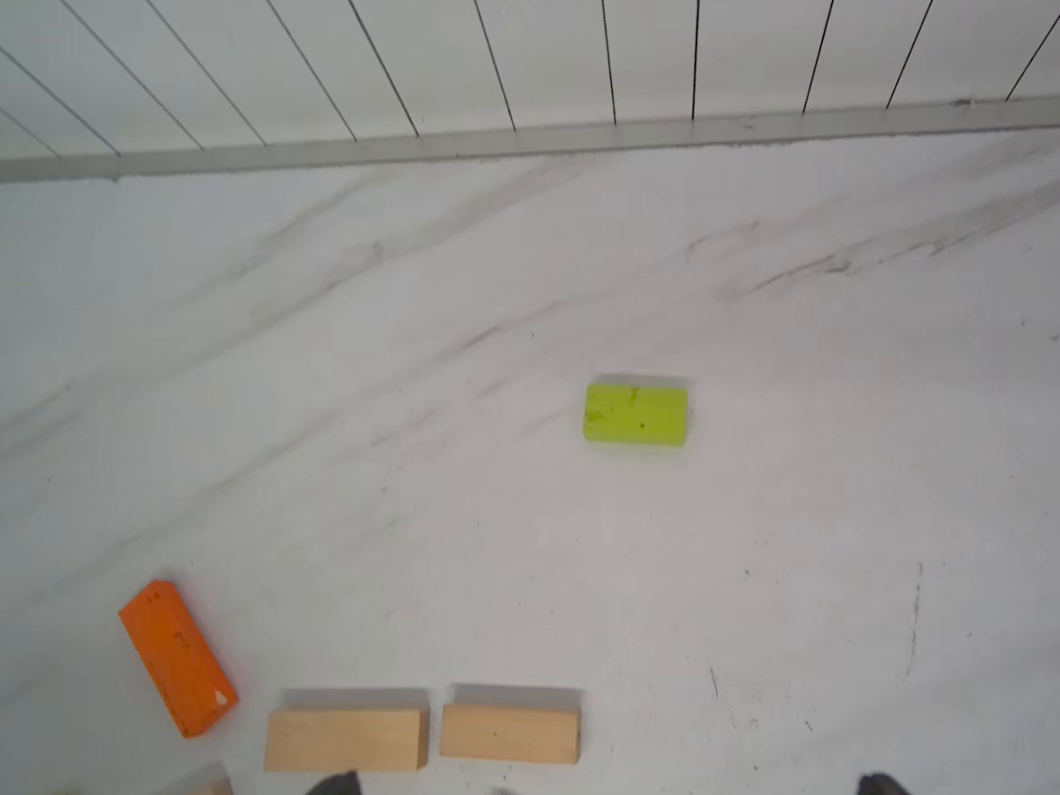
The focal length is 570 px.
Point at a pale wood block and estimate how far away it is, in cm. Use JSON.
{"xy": [316, 740], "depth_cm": 32.5}
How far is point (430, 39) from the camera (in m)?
0.35
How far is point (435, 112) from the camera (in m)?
0.39
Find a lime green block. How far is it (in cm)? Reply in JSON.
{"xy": [625, 413], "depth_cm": 34.7}
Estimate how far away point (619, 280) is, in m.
0.39
